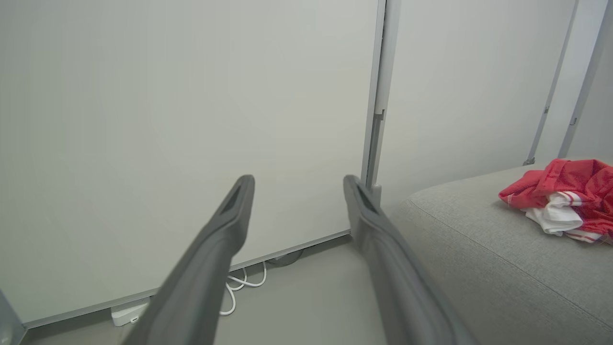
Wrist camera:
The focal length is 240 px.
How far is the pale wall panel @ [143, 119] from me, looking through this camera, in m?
0.485 m or so.
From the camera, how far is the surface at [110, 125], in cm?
Roughly 46.2 cm.
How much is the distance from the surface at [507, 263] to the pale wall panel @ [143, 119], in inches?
I'd say 28.0 in.
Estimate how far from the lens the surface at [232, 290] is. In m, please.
Depth: 0.696 m.
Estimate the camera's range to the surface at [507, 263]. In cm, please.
35.3 cm or so.
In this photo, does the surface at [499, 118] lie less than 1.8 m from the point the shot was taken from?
yes
